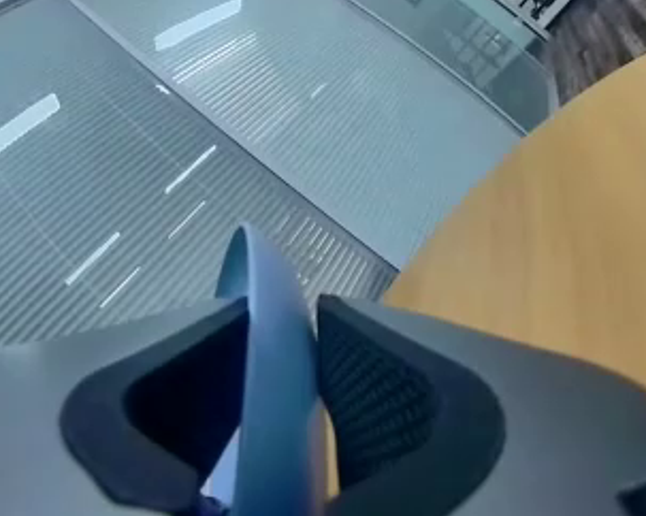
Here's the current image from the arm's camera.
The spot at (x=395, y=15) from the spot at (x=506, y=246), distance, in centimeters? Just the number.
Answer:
156.3
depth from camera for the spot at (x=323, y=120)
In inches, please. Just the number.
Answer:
40.0
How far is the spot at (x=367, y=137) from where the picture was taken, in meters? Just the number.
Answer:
1.066
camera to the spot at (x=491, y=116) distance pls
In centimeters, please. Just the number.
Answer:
141.0
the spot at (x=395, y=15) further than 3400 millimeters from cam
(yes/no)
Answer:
No
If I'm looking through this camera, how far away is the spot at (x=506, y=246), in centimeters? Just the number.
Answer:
49.8
